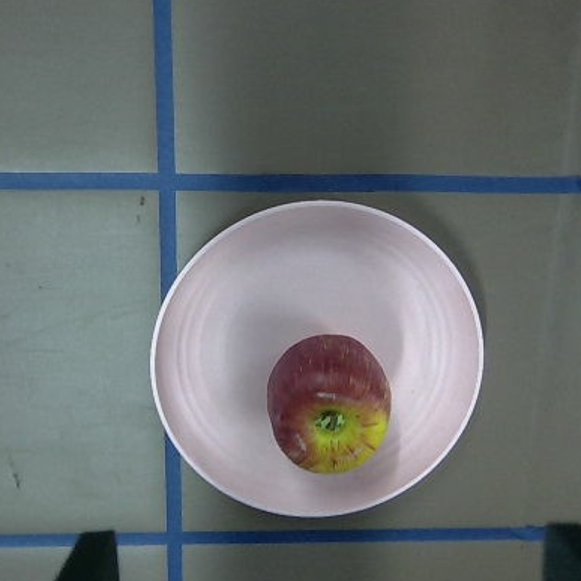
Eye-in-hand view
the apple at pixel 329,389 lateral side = right
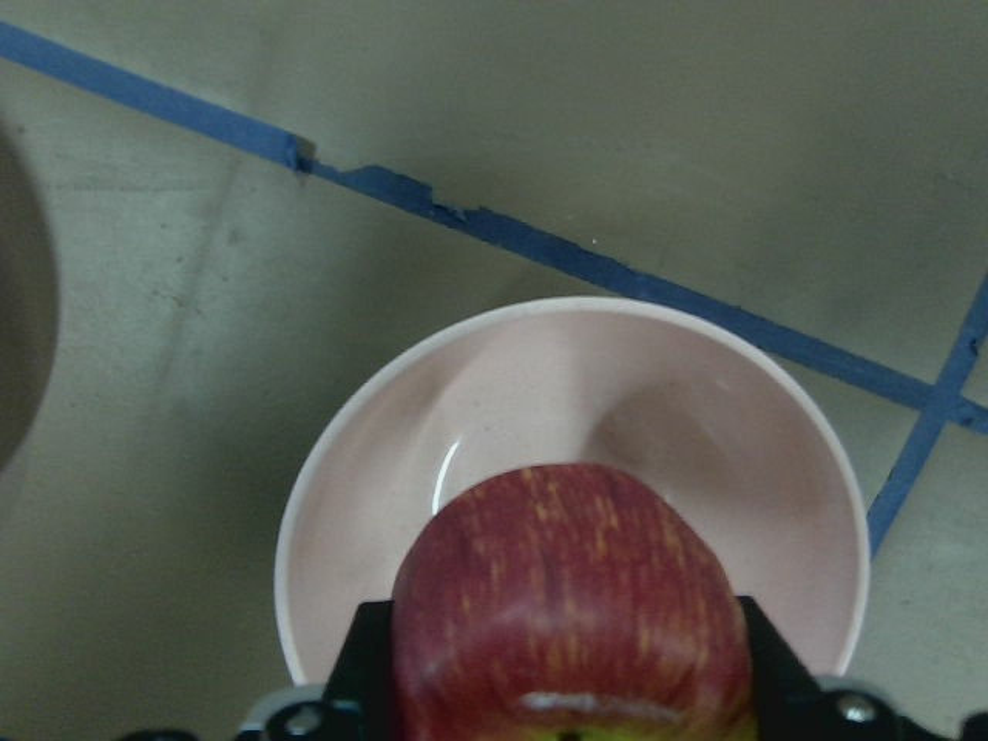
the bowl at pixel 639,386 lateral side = right
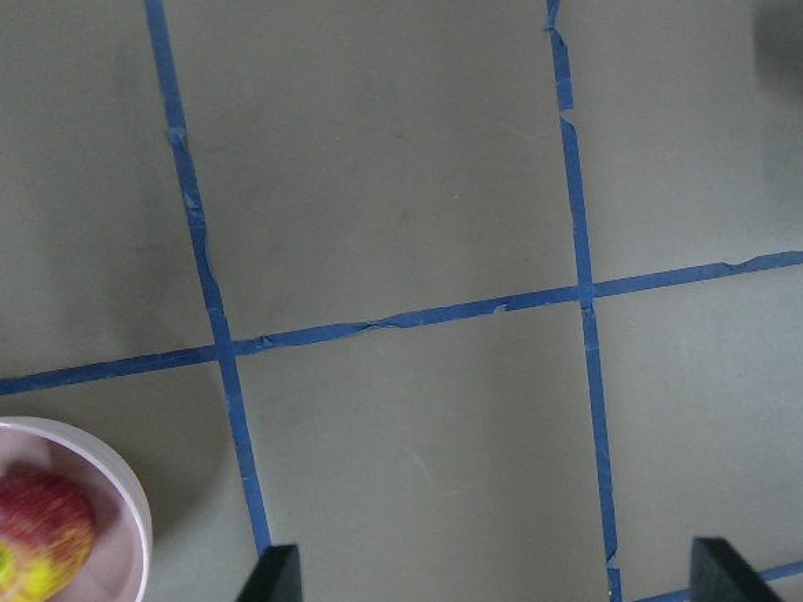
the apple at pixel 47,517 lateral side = left
